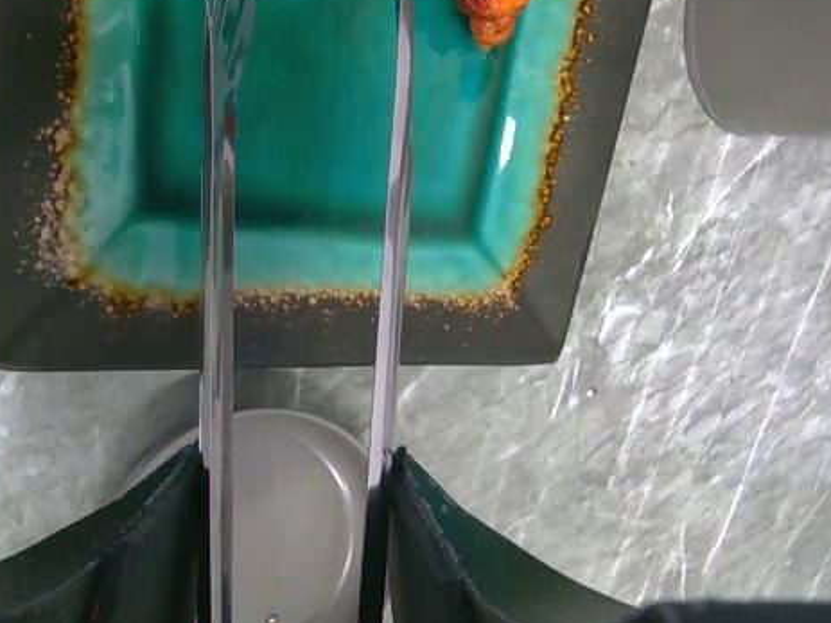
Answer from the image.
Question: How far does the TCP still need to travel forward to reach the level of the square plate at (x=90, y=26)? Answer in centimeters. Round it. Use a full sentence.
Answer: Projected onto the approach axis, the distance from the fingertips to the square plate at (x=90, y=26) comes to 10 cm.

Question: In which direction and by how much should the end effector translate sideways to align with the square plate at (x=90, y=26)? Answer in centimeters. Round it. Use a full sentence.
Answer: I need to move sideways to line up with the square plate at (x=90, y=26), and the move is 6 cm to the left.

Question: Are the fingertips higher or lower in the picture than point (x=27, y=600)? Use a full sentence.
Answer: In the picture, the fingertips appear higher than point (x=27, y=600).

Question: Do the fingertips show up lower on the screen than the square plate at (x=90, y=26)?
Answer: Yes.

